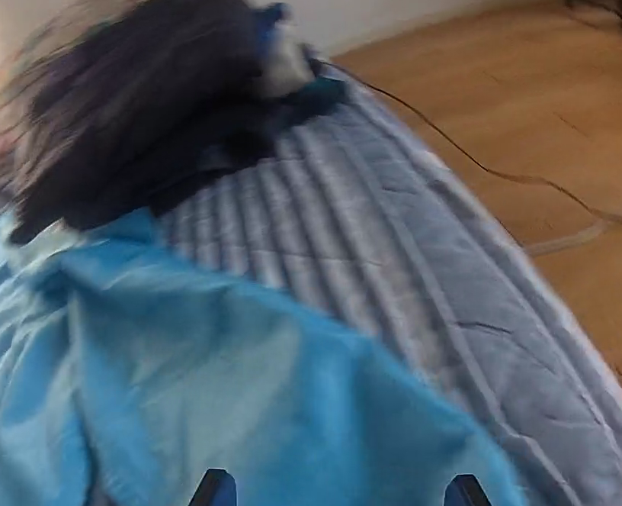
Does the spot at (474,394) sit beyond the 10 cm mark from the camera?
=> yes
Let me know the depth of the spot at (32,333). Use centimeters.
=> 39.1 cm
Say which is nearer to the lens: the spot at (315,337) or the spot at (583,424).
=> the spot at (583,424)
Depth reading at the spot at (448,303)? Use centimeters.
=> 25.8 cm
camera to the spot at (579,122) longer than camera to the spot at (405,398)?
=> yes
